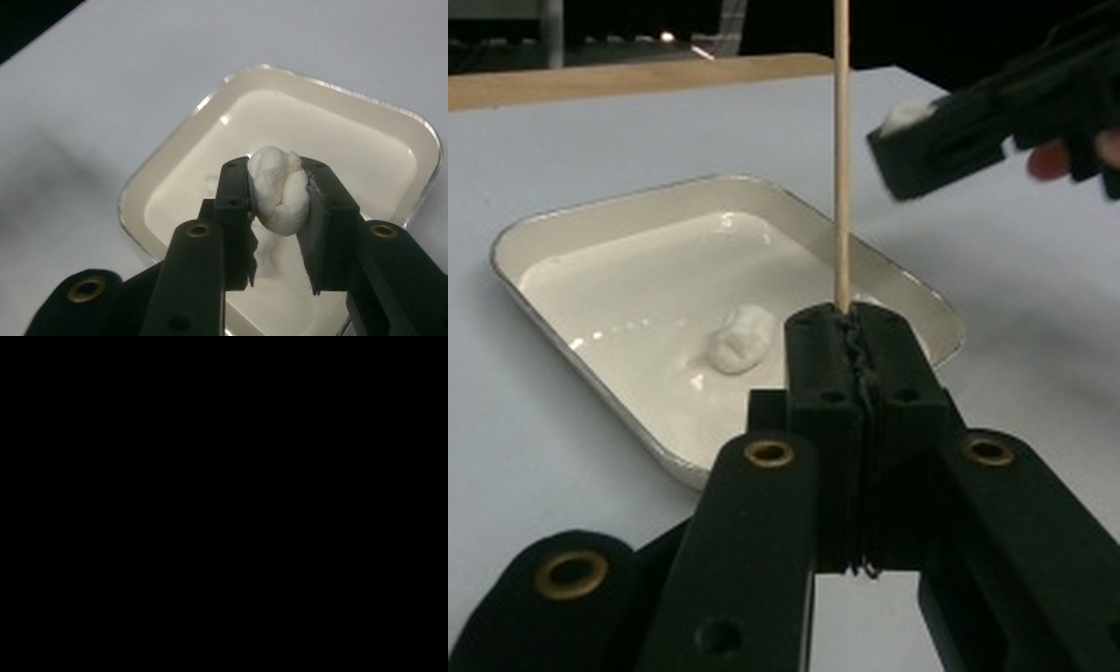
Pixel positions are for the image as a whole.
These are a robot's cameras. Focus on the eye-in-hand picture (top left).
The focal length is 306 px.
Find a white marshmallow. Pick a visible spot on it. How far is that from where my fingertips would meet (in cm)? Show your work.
Where the fingertips would meet: at (267, 185), depth ≈ 11.2 cm
White marshmallow: at (279, 191), depth ≈ 9.4 cm
Forward = object depth - fingertip depth = 9.4 - 11.2 = -1.8 cm
Right of the fingertips ≈ 0.2 cm
Down from the fingertips ≈ 0.1 cm
Distance = sqrt(forward^2 + right^2 + down^2) = sqrt((-1.8)^2 + 0.2^2 + 0.1^2) = 1.8 cm
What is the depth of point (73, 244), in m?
0.208
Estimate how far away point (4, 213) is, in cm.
24.2
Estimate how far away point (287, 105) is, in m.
0.220
